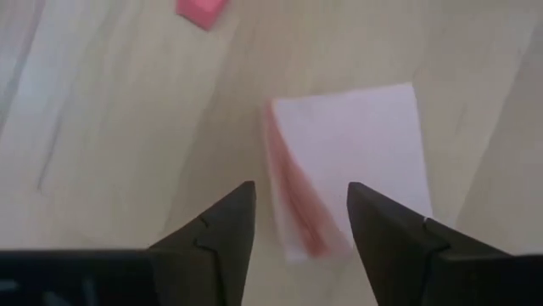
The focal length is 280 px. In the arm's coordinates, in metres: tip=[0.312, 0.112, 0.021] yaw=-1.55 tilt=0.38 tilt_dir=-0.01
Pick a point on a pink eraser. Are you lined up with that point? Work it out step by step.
Pink eraser: at (200, 17)
Where the gripper would land: (291, 192)
Gap right in the image: about -0.043 m
Gap up in the image: about 0.083 m
Image right, in the arm's axes = (cos(yaw), sin(yaw)) = (cos(-1.55), sin(-1.55)) = (0.021, -1.000)
Image up, in the arm's axes = (-sin(yaw), cos(yaw)) = (1.000, 0.021)
Move = gap right * image right + gap up * image up = -0.043 * (0.021, -1.000) + 0.083 * (1.000, 0.021) = (0.082, 0.045) m
New position = tip + move = (0.312, 0.112) + (0.082, 0.045) = (0.394, 0.157) m
Length of the move = sqrt(0.082^2 + 0.045^2) = 0.094 m
Lined up (within 0.02 m)? 0.094 >= 0.02, so no
